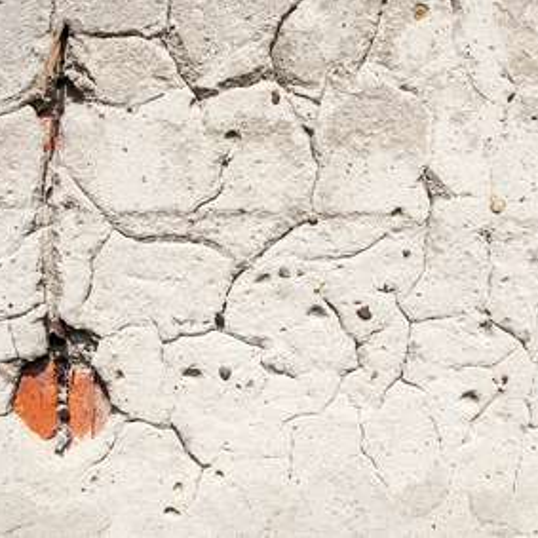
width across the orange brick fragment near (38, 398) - 33 mm
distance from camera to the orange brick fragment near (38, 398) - 632 mm
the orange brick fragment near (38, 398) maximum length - 60 mm
